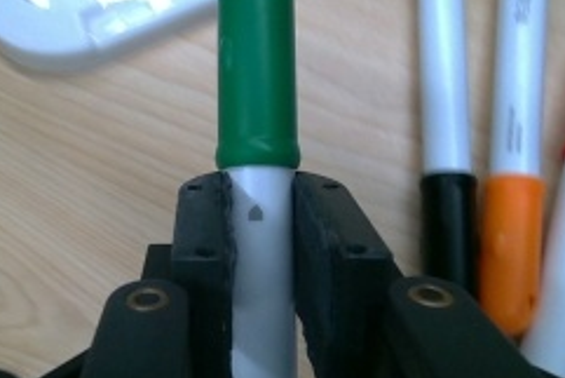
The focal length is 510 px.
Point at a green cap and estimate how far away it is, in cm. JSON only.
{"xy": [259, 73], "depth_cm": 10.4}
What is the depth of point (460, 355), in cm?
5.9
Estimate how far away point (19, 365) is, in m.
0.17
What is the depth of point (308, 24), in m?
0.19
